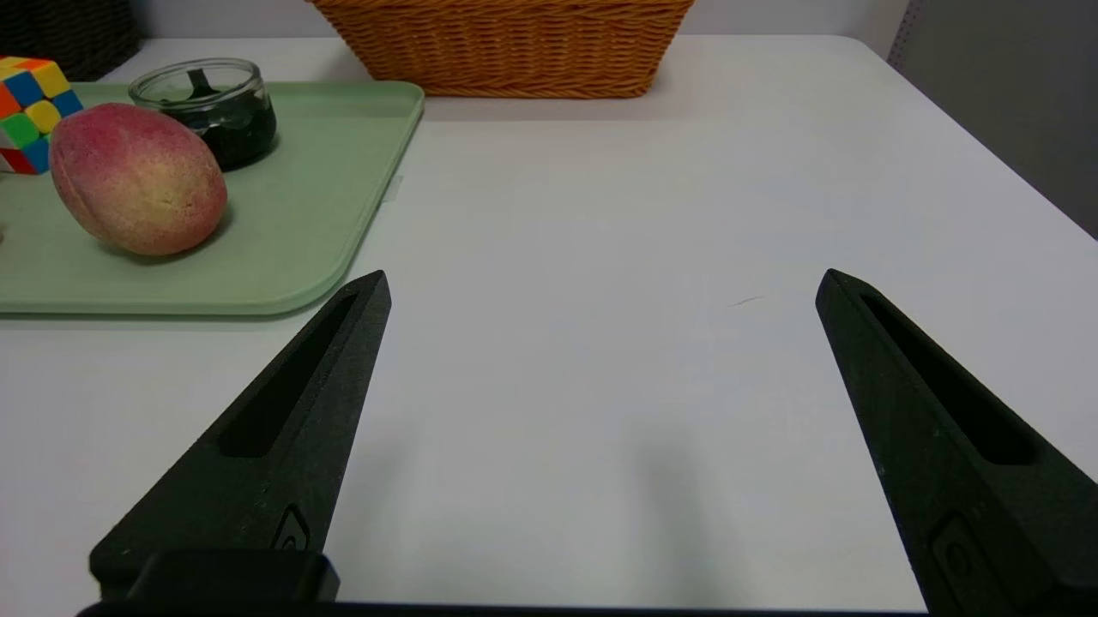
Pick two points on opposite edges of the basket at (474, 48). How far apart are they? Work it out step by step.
Actual span: about 23.8 cm
Edge pixels: (351, 49), (665, 49)
Apparent span = 665 - 351 = 314 px
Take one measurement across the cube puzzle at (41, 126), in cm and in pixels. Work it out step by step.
Actual span: about 7.3 cm
Edge pixels: (41, 59), (41, 173)
Apparent span = 173 - 59 = 114 px
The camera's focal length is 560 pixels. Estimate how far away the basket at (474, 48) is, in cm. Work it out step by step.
Depth = focal length * actual span / apparent span = 560 * 23.8 / 314 = 42.4 cm
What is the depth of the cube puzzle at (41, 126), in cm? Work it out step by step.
Depth = focal length * actual span / apparent span = 560 * 7.3 / 114 = 35.9 cm
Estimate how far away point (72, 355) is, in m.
0.247
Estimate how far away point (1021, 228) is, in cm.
30.9
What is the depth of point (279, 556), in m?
0.058
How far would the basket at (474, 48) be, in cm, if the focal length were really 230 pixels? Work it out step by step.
Depth = focal length * actual span / apparent span = 230 * 23.8 / 314 = 17.4 cm
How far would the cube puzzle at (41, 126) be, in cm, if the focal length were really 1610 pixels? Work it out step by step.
Depth = focal length * actual span / apparent span = 1610 * 7.3 / 114 = 103.1 cm
